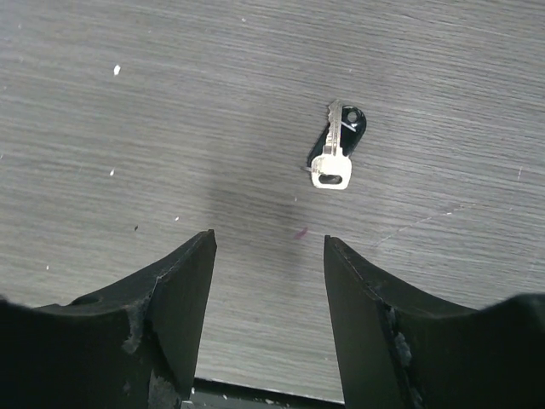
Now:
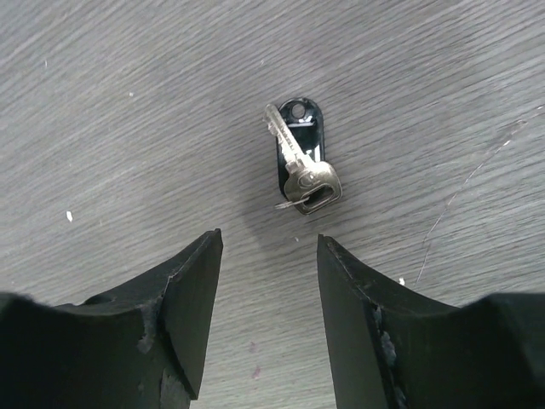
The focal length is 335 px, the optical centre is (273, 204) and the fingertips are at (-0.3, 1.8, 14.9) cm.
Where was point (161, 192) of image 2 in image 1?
[216, 104]
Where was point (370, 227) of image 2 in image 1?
[347, 218]
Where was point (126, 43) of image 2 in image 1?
out of view
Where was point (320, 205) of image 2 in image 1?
[327, 186]
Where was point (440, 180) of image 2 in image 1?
[404, 213]
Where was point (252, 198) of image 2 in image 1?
[283, 153]
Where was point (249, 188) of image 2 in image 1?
[285, 144]
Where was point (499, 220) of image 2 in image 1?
[419, 255]
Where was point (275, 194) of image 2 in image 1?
[302, 159]
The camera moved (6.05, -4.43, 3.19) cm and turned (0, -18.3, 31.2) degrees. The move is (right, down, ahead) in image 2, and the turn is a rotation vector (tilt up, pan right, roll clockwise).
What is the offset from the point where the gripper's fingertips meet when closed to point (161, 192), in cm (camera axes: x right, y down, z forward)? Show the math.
In image 1: (216, 104)
Lens distortion: small
With the camera's turn undone = (216, 104) rotated by (0, 18.3, -31.2) degrees = (276, 121)
Disparity in x = 276 − 161 = 115 px
Pixels from centre = 276 − 273 = 3 px
Depth = (focal length × move right − pixels from centre × move ahead) / disparity = (335 × 6.05 − 3 × 3.19) / 115 = (2026.75 − 9.57) / 115 = 2017.18 / 115 = 17.5 cm
Right of the camera = (x − centre x) × depth / focal length = (161 − 273) × 17.5 / 335 = -5.9 cm
Down from the camera = (y − centre y) × depth / focal length = (192 − 204) × 17.5 / 335 = -0.6 cm
From the fingertips = (right, down, depth) − fingertips = (-5.9, -0.6, 17.5) − (-0.3, 1.8, 14.9) = (-5.6, -2.4, 2.6) cm
Between the fingers? no
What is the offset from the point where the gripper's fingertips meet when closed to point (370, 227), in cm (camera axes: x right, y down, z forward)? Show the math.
In image 1: (347, 218)
Lens distortion: small
With the camera's turn undone = (347, 218) rotated by (0, 18.3, -31.2) degrees = (462, 143)
Disparity in x = 462 − 370 = 92 px
Pixels from centre = 462 − 273 = 189 px
Depth = (focal length × move right − pixels from centre × move ahead) / disparity = (335 × 6.05 − 189 × 3.19) / 92 = (2026.75 − 602.91) / 92 = 1423.84 / 92 = 15.5 cm
Right of the camera = (x − centre x) × depth / focal length = (370 − 273) × 15.5 / 335 = 4.5 cm
Down from the camera = (y − centre y) × depth / focal length = (227 − 204) × 15.5 / 335 = 1.1 cm
From the fingertips = (right, down, depth) − fingertips = (4.5, 1.1, 15.5) − (-0.3, 1.8, 14.9) = (4.8, -0.7, 0.6) cm
Between the fingers? maybe
